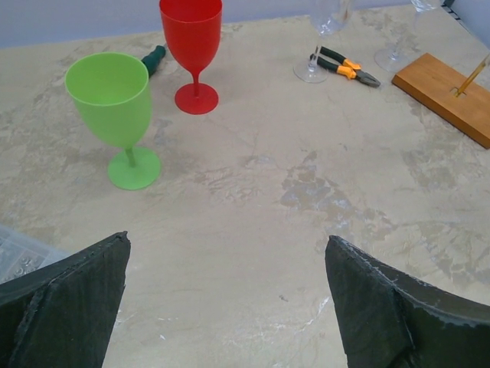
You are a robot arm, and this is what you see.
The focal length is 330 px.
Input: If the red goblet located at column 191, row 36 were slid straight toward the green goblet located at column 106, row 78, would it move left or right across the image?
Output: Left.
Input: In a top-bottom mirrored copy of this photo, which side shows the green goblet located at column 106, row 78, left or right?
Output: Left.
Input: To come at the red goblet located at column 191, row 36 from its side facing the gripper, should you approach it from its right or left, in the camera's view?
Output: Right.
